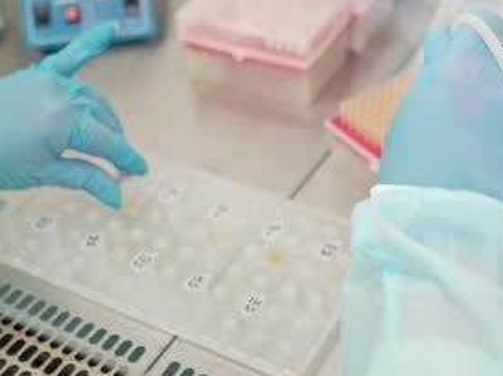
viewer distance to the blue nitrile glove seen at (463,122)	0.70 meters
